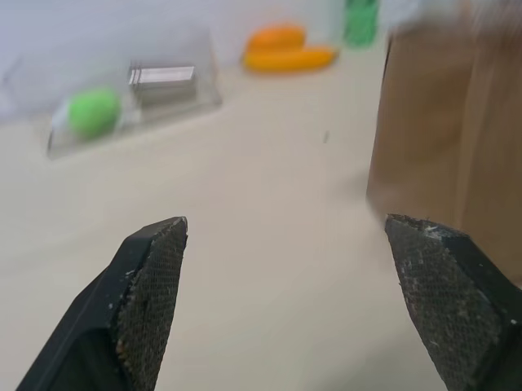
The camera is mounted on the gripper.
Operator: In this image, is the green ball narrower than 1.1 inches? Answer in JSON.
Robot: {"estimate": false}
